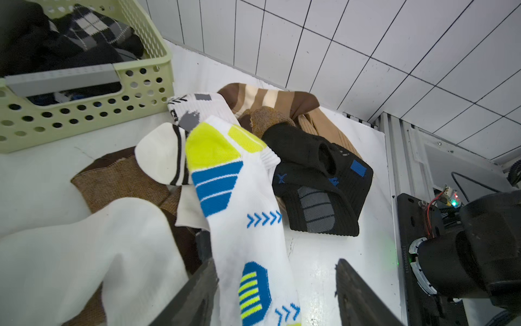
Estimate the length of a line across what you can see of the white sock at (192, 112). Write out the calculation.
Physical span ≈ 7.2 cm
Opposite edges: (172, 115), (229, 107)
Span in the image = √((229 − 172)² + (115 − 107)²) = 58 px
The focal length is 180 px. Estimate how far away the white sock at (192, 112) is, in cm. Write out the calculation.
Depth = focal length × physical span / span in the image = 180 × 7.2 / 58 = 22.3 cm
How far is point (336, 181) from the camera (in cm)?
24.9
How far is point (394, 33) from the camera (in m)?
0.313
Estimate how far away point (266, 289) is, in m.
0.155
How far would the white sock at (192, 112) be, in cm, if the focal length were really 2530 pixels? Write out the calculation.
Depth = focal length × physical span / span in the image = 2530 × 7.2 / 58 = 314.1 cm
